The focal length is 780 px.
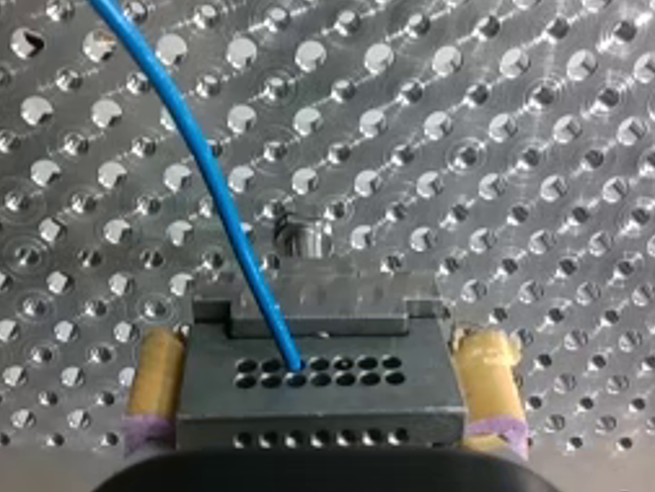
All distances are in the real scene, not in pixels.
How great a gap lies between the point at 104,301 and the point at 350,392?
0.570 feet

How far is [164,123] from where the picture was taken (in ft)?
0.768

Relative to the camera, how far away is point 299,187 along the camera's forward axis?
0.248m

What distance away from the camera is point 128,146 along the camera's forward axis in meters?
0.237

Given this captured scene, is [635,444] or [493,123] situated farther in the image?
[635,444]

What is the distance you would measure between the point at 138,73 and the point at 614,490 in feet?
0.820

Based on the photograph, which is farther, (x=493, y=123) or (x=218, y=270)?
(x=218, y=270)

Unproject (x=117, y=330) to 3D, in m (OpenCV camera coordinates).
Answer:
(-0.073, 0.029, 0.272)

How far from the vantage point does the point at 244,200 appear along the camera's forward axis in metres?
0.249

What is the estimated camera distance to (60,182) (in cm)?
24.2

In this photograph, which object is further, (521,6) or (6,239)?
(6,239)

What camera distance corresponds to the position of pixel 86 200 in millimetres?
247

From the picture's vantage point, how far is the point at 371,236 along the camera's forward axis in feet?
0.846

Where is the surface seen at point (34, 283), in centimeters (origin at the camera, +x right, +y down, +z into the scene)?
(-9.8, 1.3, 26.0)

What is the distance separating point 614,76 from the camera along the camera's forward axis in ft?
0.769

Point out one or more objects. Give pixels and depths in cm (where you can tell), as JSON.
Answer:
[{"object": "blue cable", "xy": [203, 159]}, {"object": "dark grey connector", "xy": [317, 394], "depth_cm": 11.1}]

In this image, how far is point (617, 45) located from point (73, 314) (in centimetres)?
19.4
